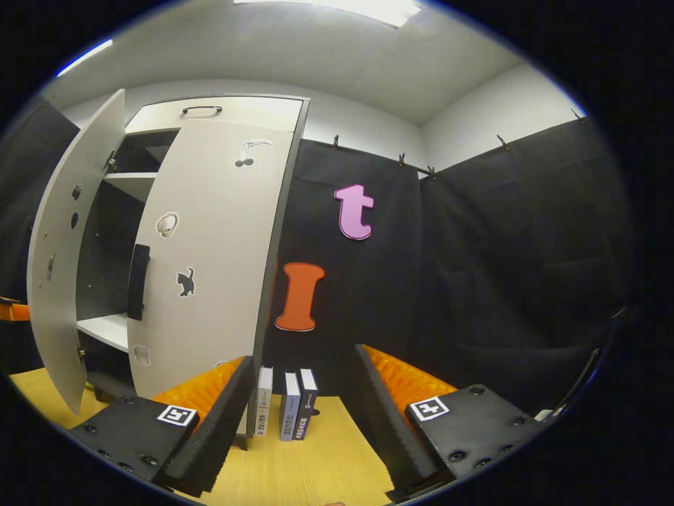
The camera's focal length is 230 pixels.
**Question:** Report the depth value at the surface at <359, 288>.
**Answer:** 994 mm

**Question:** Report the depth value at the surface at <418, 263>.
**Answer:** 1099 mm

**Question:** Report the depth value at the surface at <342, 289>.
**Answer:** 973 mm

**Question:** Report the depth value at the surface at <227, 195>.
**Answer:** 371 mm

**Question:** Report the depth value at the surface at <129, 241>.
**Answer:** 519 mm

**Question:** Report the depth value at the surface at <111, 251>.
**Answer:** 421 mm

